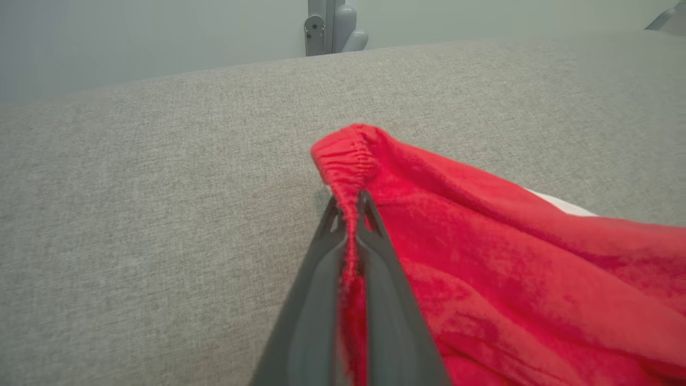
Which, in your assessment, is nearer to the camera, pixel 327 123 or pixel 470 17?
pixel 327 123

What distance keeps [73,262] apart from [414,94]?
221mm

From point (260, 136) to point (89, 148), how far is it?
101mm

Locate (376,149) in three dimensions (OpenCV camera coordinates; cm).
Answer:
(1.6, -1.7, 12.6)

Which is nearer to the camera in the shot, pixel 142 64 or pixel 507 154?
pixel 507 154

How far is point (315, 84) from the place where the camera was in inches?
7.54

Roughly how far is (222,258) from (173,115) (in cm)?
10.5

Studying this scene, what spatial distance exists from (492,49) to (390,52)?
3.89 inches

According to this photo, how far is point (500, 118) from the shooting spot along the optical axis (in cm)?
18.4

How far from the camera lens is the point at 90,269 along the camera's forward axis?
0.116 m

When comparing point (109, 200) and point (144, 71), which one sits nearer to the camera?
point (109, 200)

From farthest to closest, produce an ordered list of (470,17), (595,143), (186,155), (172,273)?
(470,17) > (595,143) > (186,155) > (172,273)

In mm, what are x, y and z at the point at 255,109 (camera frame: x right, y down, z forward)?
(-58, -50, 173)

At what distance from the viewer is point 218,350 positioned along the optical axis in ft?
0.346

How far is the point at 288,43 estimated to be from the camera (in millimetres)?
460

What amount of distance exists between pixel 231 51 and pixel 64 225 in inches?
16.02

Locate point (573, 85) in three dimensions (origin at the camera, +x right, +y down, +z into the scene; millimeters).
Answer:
(197, -85, 215)

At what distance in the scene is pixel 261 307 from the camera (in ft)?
0.375

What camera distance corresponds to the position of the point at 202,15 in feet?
1.263

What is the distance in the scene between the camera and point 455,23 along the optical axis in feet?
1.731

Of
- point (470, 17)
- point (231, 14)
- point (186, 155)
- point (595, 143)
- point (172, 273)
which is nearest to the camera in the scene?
point (172, 273)

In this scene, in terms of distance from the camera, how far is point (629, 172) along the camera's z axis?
17.0 centimetres
